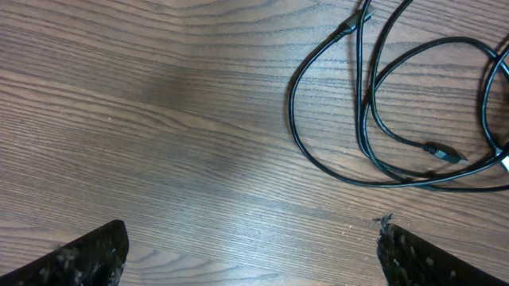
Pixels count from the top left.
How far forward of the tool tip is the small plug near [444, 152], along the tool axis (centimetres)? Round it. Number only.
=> 16
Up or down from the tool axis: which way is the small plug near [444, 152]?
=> down
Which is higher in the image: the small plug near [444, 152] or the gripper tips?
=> the small plug near [444, 152]
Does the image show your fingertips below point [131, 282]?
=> no
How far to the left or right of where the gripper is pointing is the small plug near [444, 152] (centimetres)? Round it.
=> right by 19
